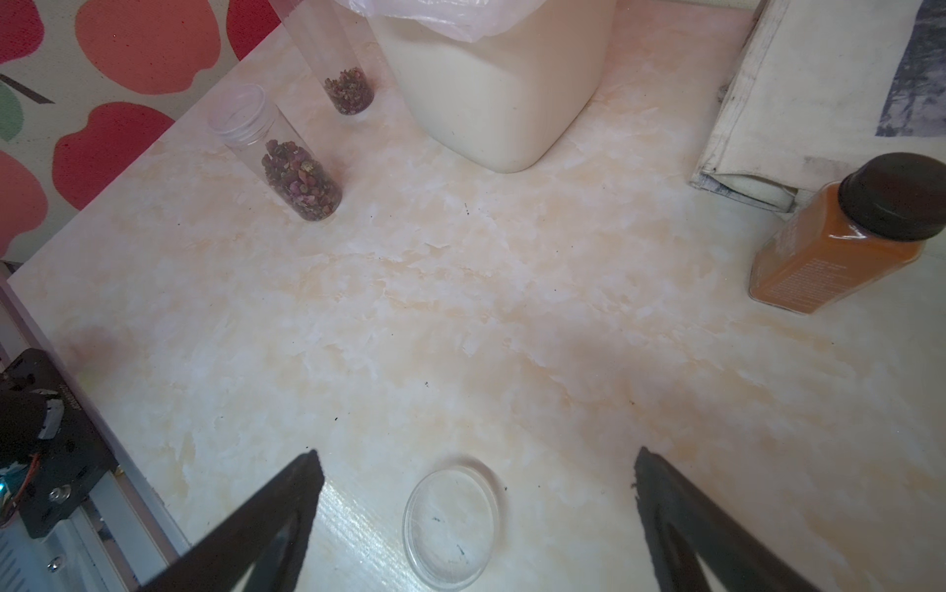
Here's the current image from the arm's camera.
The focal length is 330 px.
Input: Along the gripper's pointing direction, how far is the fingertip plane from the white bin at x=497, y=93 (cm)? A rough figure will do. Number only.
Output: 23
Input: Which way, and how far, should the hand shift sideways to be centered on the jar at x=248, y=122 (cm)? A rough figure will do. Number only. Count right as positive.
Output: -19
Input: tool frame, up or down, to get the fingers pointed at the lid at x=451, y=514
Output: down
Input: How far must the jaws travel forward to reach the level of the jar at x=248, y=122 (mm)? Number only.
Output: 239
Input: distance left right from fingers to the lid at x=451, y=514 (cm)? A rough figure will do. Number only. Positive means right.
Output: -2
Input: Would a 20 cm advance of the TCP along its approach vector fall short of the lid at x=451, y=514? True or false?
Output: false
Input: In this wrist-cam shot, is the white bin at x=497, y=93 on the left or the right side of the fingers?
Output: right
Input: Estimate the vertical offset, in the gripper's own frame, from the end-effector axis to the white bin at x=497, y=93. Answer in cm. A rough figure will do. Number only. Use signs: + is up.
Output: 10
